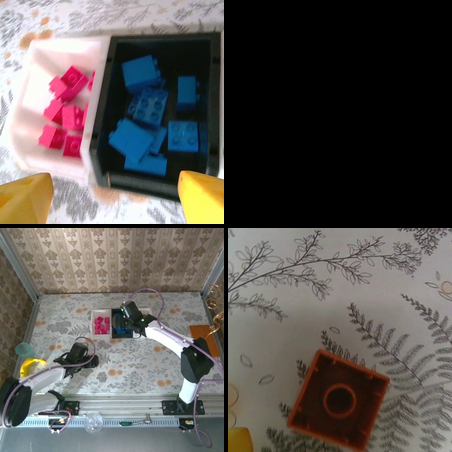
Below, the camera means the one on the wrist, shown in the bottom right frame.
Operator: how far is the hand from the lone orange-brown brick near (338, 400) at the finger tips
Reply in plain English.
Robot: The gap between the jaw tips and the lone orange-brown brick near (338, 400) is about 0.8in.
